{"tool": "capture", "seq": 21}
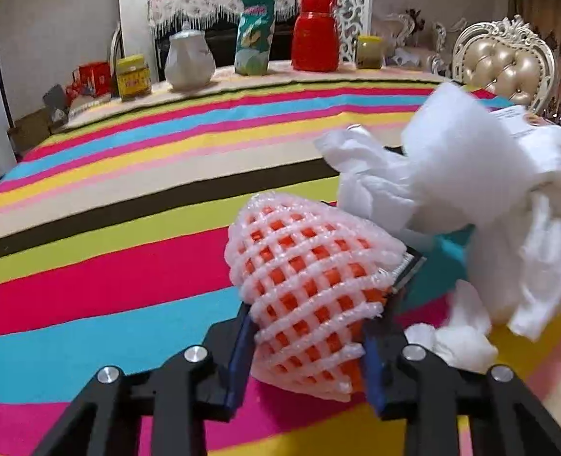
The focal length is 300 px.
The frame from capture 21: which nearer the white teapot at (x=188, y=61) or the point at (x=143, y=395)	point at (x=143, y=395)
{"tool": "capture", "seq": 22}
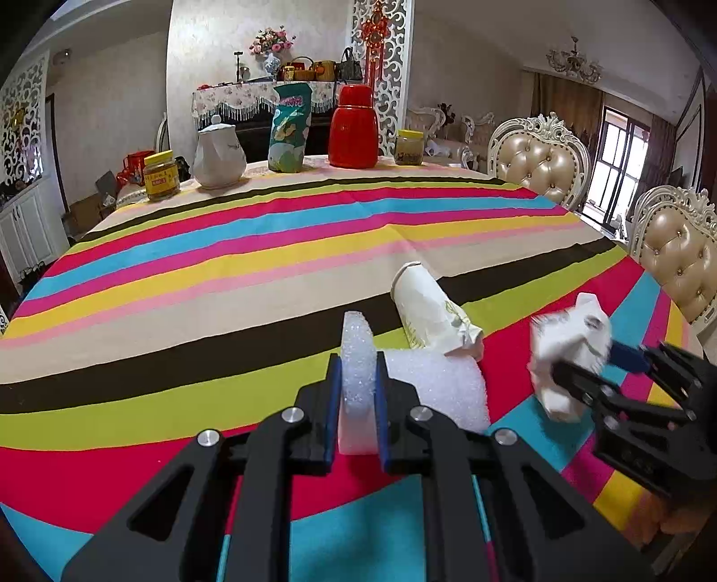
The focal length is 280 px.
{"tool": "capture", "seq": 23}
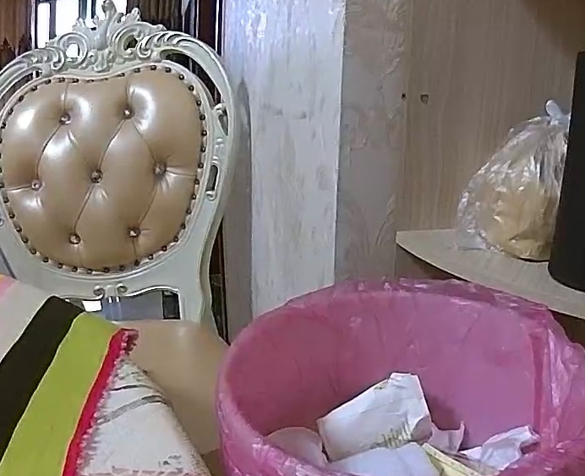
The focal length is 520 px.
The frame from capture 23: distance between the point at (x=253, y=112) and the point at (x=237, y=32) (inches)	11.0
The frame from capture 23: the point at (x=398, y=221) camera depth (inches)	20.2
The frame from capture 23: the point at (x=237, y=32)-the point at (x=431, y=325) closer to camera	point at (x=431, y=325)
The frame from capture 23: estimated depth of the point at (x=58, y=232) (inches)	36.6
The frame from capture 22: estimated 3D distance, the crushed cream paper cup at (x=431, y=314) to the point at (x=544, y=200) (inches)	29.6
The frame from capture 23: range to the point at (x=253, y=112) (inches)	36.9
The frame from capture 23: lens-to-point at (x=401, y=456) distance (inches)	12.3
